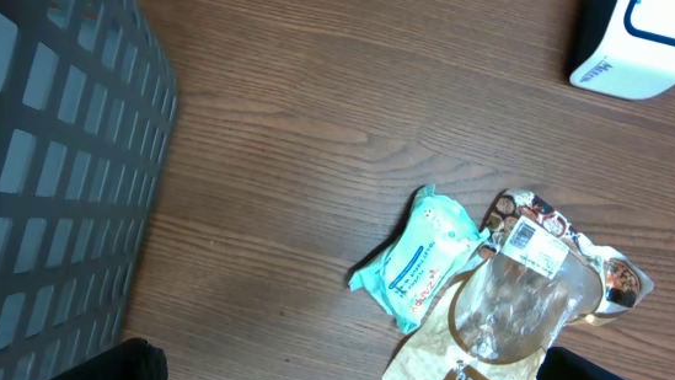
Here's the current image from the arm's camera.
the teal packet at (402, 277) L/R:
right
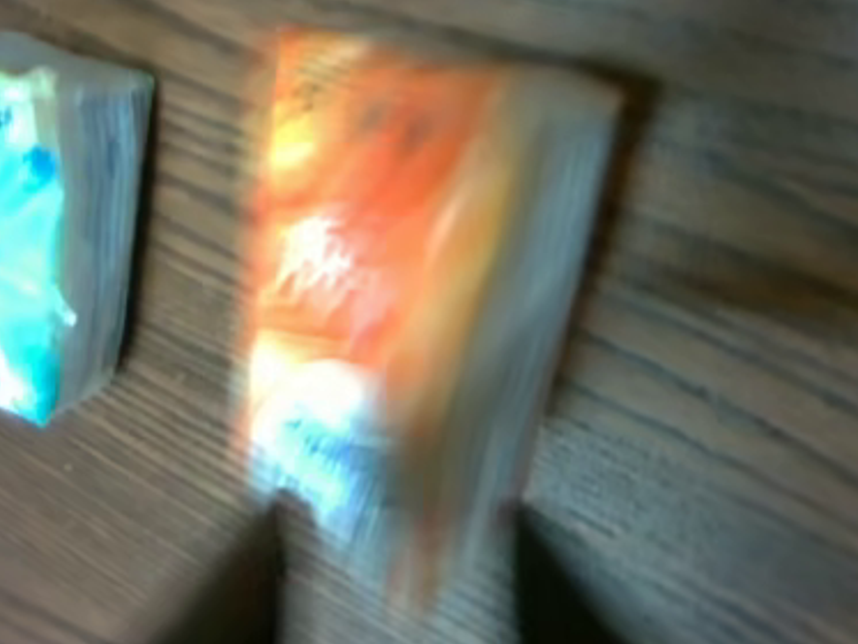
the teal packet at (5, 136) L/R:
left
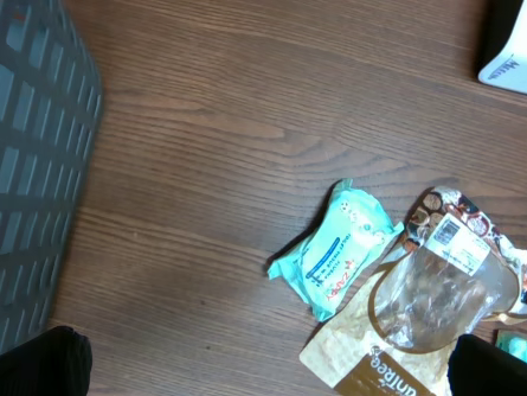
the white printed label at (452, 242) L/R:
right
